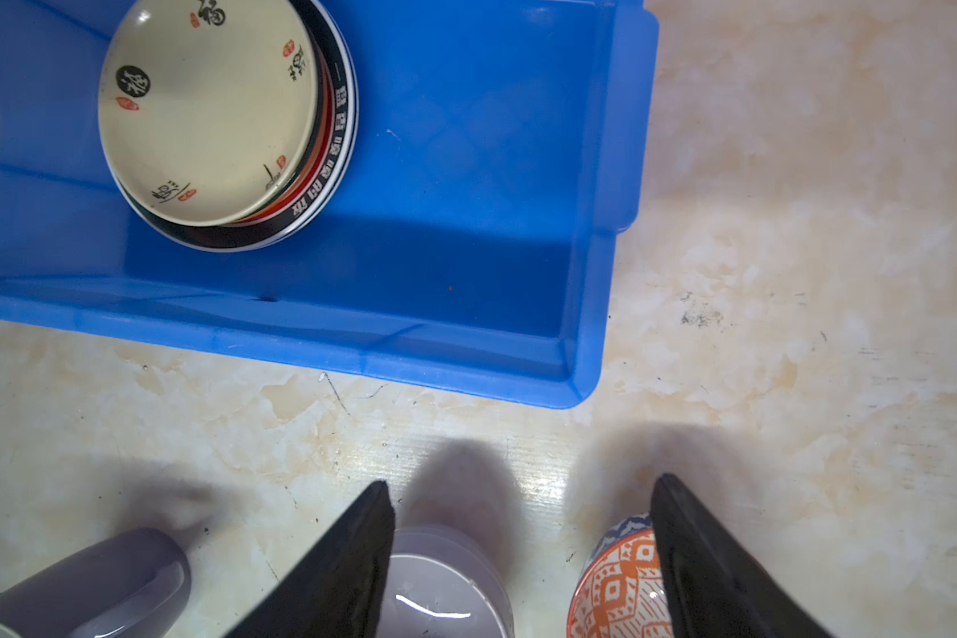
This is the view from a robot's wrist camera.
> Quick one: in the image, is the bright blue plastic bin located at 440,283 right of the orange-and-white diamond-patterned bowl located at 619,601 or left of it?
Left
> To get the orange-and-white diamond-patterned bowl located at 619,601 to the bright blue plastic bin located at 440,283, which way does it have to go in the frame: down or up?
Up
